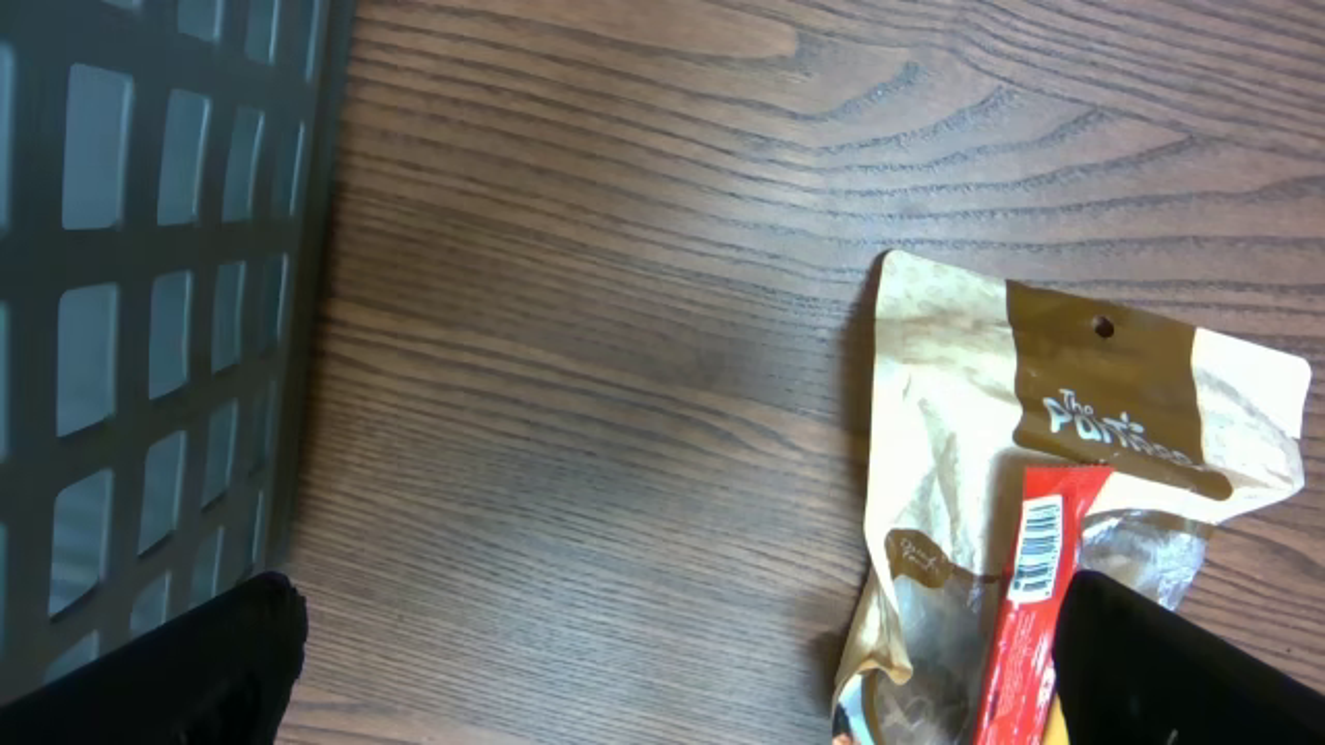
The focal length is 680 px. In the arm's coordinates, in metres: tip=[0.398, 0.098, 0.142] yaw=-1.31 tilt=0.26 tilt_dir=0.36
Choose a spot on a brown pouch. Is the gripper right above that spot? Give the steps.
Brown pouch: pixel (1032, 375)
Where the gripper would land: (675, 386)
Gap right in the picture ≈ 0.113 m
Gap up in the picture ≈ 0.010 m
Picture right, in the arm's axes = (cos(yaw), sin(yaw)) = (cos(-1.31), sin(-1.31)) = (0.258, -0.966)
Picture up, in the arm's axes = (-sin(yaw), cos(yaw)) = (0.966, 0.258)
Move = gap right * picture right + gap up * picture up = 0.113 * (0.258, -0.966) + 0.010 * (0.966, 0.258) = (0.039, -0.107) m
Target = tip + move = (0.398, 0.098) + (0.039, -0.107) = (0.437, -0.009) m
Length of the move = sqrt(0.039^2 + (-0.107)^2) = 0.114 m
Lined up (within 0.02 m)? 0.114 >= 0.02, so no
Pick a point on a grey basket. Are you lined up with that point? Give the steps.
Grey basket: pixel (172, 94)
Where the gripper would land: (675, 386)
Gap right in the picture ≈ -0.106 m
Gap up in the picture ≈ 0.081 m
Picture right, in the arm's axes = (cos(yaw), sin(yaw)) = (cos(-1.31), sin(-1.31)) = (0.258, -0.966)
Picture up, in the arm's axes = (-sin(yaw), cos(yaw)) = (0.966, 0.258)
Move = gap right * picture right + gap up * picture up = -0.106 * (0.258, -0.966) + 0.081 * (0.966, 0.258) = (0.051, 0.123) m
Target = tip + move = (0.398, 0.098) + (0.051, 0.123) = (0.449, 0.221) m
Length of the move = sqrt(0.051^2 + 0.123^2) = 0.133 m
Lined up (within 0.02 m)? 0.133 >= 0.02, so no
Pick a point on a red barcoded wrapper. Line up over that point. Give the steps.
Red barcoded wrapper: pixel (1061, 489)
Where the gripper would land: (675, 386)
Gap right in the picture ≈ 0.116 m
Gap up in the picture ≈ -0.021 m
Picture right, in the arm's axes = (cos(yaw), sin(yaw)) = (cos(-1.31), sin(-1.31)) = (0.258, -0.966)
Picture up, in the arm's axes = (-sin(yaw), cos(yaw)) = (0.966, 0.258)
Move = gap right * picture right + gap up * picture up = 0.116 * (0.258, -0.966) + (-0.021) * (0.966, 0.258) = (0.010, -0.117) m
Target = tip + move = (0.398, 0.098) + (0.010, -0.117) = (0.408, -0.019) m
Length of the move = sqrt(0.010^2 + (-0.117)^2) = 0.117 m
Lined up before the move (within 0.02 m)? 0.117 >= 0.02, so no
